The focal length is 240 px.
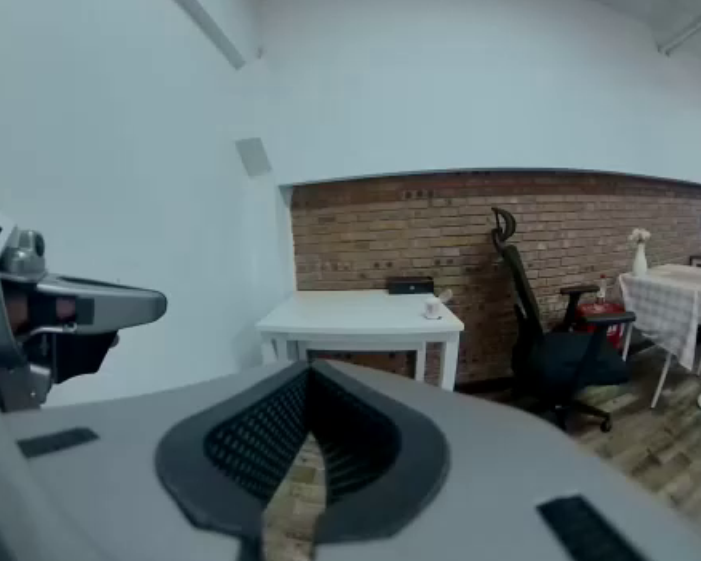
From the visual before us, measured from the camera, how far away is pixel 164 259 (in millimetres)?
654

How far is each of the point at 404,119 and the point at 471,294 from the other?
43.19 inches

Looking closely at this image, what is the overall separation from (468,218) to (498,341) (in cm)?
80.7

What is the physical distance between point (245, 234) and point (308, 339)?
0.667m

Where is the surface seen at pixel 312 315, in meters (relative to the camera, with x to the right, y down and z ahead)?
(-0.164, 0.158, 1.062)

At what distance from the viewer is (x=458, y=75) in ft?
3.520

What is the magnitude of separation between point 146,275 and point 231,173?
69.6 centimetres

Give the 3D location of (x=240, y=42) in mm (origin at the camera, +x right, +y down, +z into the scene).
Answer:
(-572, -1308, 866)

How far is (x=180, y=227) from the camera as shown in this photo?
0.724 m

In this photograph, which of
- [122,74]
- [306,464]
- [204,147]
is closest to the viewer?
[122,74]

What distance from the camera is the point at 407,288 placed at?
1.319 meters

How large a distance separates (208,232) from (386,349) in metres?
0.873

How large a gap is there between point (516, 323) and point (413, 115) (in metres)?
1.408

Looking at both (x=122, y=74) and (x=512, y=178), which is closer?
(x=122, y=74)

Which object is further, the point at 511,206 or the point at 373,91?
the point at 511,206

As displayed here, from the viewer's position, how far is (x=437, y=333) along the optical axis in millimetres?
905

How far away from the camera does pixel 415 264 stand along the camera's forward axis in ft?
4.712

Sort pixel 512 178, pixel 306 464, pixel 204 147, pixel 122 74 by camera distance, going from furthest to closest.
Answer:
pixel 512 178 > pixel 306 464 > pixel 204 147 > pixel 122 74

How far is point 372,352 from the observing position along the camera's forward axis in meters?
1.533

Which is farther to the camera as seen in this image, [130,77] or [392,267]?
[392,267]

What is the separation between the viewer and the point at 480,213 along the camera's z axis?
1.352m

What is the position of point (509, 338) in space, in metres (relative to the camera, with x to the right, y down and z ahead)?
(1.033, 0.391, 1.464)

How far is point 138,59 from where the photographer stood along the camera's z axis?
399 mm
